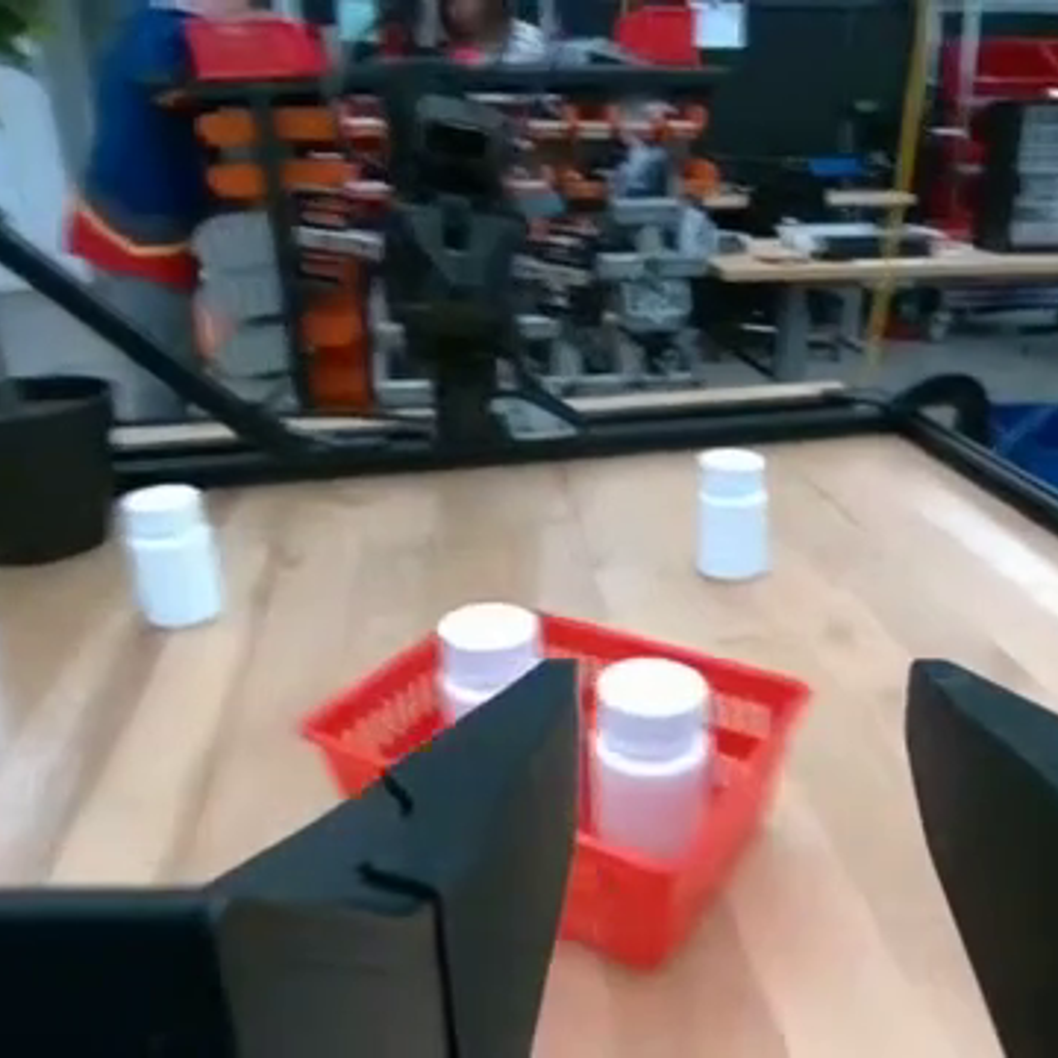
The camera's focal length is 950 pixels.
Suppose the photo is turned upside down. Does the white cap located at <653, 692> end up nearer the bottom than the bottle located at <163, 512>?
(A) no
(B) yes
A
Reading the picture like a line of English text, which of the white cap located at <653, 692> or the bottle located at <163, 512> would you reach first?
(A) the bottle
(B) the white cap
A
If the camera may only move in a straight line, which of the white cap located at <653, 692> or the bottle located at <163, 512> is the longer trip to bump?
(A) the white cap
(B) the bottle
B
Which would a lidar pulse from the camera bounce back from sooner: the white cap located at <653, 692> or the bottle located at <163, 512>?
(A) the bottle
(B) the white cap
B
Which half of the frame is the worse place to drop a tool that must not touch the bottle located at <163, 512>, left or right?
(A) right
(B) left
B
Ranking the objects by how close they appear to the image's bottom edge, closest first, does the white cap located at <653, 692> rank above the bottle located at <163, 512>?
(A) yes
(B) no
A
